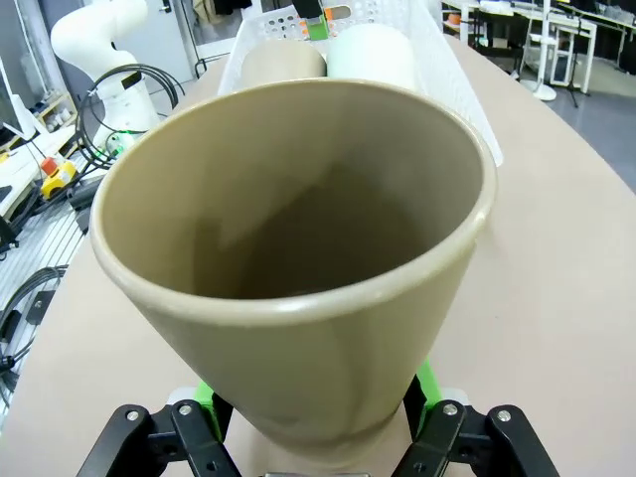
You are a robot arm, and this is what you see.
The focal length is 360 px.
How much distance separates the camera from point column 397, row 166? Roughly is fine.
4in
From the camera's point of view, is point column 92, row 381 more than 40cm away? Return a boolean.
False
